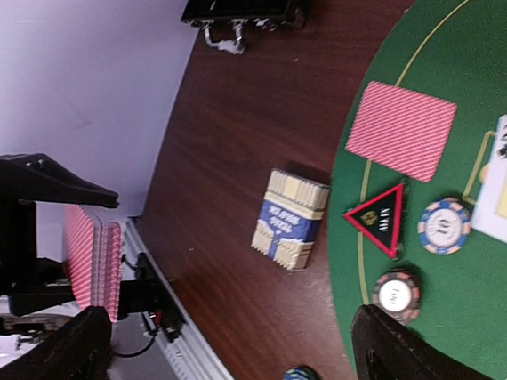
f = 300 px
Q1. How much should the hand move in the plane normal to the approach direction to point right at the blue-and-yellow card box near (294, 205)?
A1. To center the blue-and-yellow card box near (294, 205) on the tool axis, the gripper moves 2.6 inches right and 2.5 inches down.

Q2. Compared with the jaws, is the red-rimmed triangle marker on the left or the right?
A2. It's right for the red-rimmed triangle marker.

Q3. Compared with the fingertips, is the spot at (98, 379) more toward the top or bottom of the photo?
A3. The spot at (98, 379) is nearer the bottom of the photo than the fingertips.

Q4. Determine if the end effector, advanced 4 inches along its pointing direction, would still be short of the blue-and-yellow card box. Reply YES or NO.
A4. YES

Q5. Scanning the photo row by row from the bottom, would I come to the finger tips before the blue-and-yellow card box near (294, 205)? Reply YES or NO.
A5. YES.

